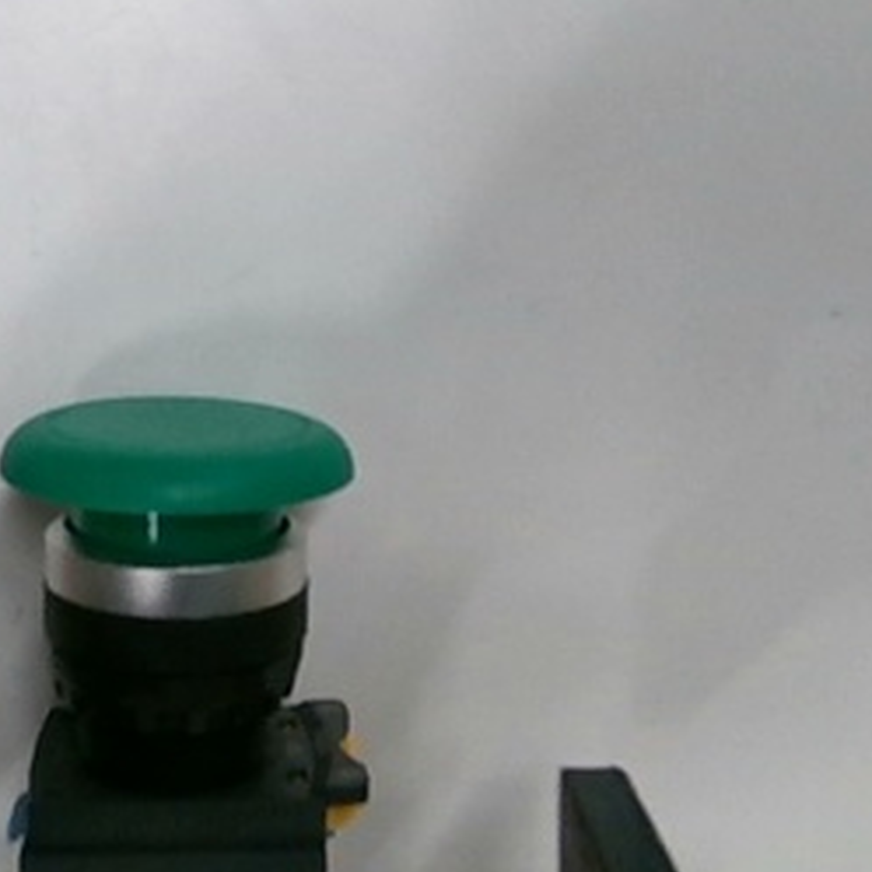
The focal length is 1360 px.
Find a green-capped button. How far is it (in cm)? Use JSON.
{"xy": [159, 478], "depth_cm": 13.8}
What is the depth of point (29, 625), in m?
0.166
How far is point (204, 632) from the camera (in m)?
0.140
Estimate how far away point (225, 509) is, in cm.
13.9
